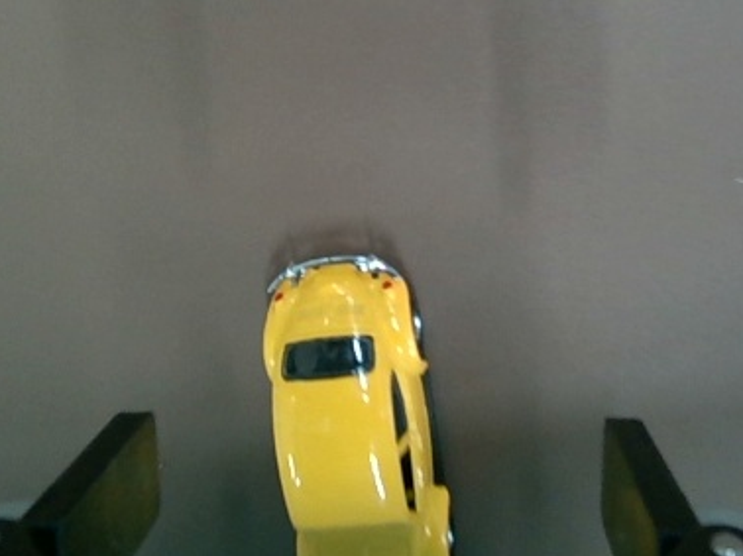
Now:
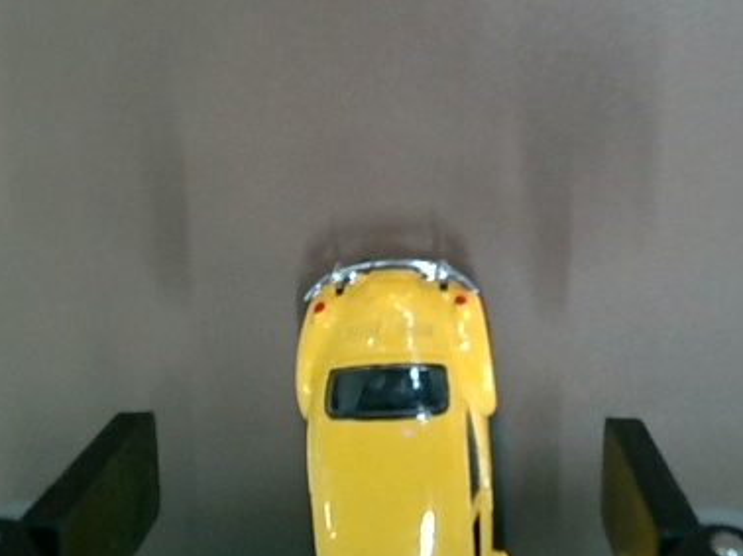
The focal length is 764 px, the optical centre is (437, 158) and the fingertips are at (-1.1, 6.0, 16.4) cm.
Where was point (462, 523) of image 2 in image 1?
[392, 460]
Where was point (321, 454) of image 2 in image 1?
[282, 412]
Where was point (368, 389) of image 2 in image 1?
[315, 357]
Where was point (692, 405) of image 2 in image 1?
[591, 360]
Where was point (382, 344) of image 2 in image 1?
[325, 322]
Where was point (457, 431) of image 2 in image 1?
[382, 386]
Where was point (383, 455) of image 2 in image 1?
[327, 407]
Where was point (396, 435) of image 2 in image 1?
[336, 391]
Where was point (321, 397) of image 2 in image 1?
[280, 365]
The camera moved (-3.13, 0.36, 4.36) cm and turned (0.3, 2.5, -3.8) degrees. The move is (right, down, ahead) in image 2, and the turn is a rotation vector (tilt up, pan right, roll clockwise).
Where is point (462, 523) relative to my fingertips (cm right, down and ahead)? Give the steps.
In image 1: (392, 460)
Lens distortion: small
Without the rotation = (392, 460) rotated by (-0.3, -2.5, 3.8) degrees = (338, 461)
Shift in x = 338 - 462 = -124 px
Pixels from centre = 338 - 437 = -99 px
Depth = (focal length * move right - pixels from centre * move ahead) / shift = (764 * (-3.13) - (-99) * 4.36) / (-124) = (-2391.32 - (-431.64)) / (-124) = -1959.68 / (-124) = 15.8 cm
Right of the camera = (x - centre x) * depth / focal length = (462 - 437) * 15.8 / 764 = 0.5 cm
Down from the camera = (y - centre y) * depth / focal length = (523 - 158) * 15.8 / 764 = 7.5 cm
Offset = (right, down, depth) - fingertips = (0.5, 7.5, 15.8) - (-1.1, 6.0, 16.4) = (1.6, 1.5, -0.6) cm
Between the fingers? maybe
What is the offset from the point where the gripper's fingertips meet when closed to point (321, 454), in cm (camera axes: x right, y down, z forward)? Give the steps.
In image 1: (282, 412)
Lens distortion: small
Without the rotation = (282, 412) rotated by (-0.3, -2.5, 3.8) degrees = (230, 407)
Shift in x = 230 - 321 = -91 px
Pixels from centre = 230 - 437 = -207 px
Depth = (focal length * move right - pixels from centre * move ahead) / shift = (764 * (-3.13) - (-207) * 4.36) / (-91) = (-2391.32 - (-902.52)) / (-91) = -1488.8 / (-91) = 16.4 cm
Right of the camera = (x - centre x) * depth / focal length = (321 - 437) * 16.4 / 764 = -2.5 cm
Down from the camera = (y - centre y) * depth / focal length = (454 - 158) * 16.4 / 764 = 6.4 cm
Offset = (right, down, depth) - fingertips = (-2.5, 6.4, 16.4) - (-1.1, 6.0, 16.4) = (-1.4, 0.4, 0.0) cm
Between the fingers? yes
